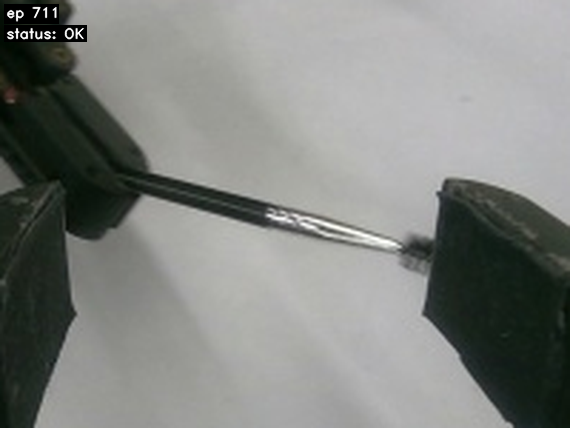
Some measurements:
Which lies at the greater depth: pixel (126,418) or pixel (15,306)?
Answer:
It would be pixel (126,418).
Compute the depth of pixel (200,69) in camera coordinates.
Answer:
11.1 inches or so.
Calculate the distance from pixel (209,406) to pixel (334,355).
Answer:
Estimated: 1.8 inches.
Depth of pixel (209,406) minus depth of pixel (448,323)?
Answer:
About 4.2 inches.
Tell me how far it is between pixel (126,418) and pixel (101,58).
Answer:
Approximately 7.0 inches.
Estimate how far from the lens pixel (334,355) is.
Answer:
About 8.1 inches.
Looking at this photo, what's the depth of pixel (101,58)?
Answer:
11.9 inches or so.
